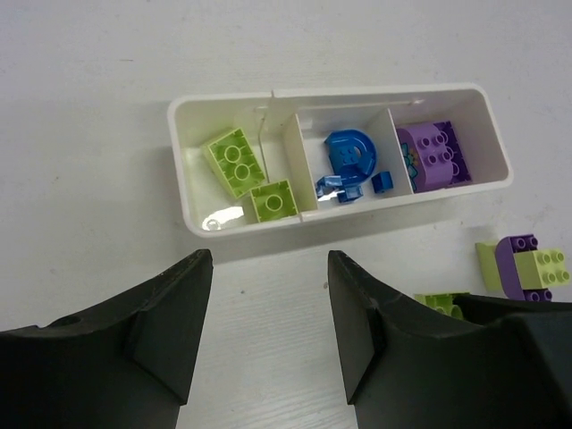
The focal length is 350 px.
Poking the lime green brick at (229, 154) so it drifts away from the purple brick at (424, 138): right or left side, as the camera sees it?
right

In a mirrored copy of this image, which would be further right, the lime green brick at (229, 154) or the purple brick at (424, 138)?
the lime green brick

